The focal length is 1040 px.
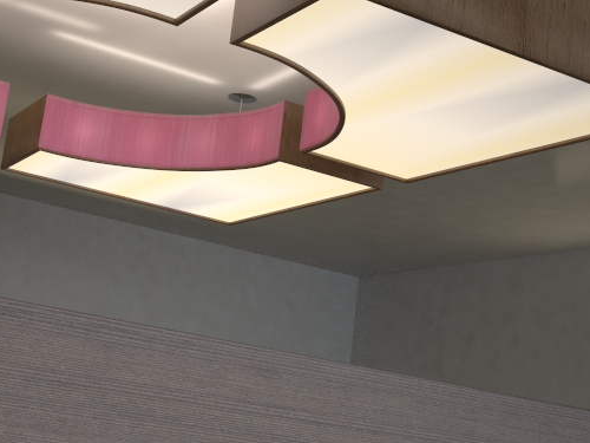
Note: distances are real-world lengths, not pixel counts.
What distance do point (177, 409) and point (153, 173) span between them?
9.74 ft

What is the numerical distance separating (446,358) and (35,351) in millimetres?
7237

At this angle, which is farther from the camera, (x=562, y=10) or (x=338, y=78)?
(x=338, y=78)

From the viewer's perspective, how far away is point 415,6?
242cm

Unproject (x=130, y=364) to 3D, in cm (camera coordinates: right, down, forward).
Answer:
(-19, 17, 120)

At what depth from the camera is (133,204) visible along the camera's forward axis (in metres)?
7.51

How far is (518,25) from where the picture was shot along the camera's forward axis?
260 cm

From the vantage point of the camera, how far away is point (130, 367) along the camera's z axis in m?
1.20

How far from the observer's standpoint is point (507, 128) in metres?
3.16

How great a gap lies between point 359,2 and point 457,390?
3.93ft

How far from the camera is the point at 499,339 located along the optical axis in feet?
25.4

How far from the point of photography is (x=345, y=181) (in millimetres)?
3944

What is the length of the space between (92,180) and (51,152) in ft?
1.39

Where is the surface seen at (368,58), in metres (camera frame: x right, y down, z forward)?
(0.19, -0.42, 2.73)

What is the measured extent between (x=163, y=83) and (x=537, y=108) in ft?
7.58

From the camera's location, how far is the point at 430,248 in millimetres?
7823

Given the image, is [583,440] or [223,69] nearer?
[583,440]

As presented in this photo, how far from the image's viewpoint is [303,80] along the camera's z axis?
4646 millimetres

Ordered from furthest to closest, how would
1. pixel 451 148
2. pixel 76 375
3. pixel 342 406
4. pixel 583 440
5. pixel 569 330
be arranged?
pixel 569 330
pixel 451 148
pixel 583 440
pixel 342 406
pixel 76 375

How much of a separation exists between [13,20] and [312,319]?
5.20m

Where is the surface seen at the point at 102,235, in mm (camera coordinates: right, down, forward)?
(-1503, 111, 8040)

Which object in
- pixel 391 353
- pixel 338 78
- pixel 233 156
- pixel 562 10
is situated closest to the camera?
pixel 562 10

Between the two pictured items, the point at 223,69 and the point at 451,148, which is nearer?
the point at 451,148
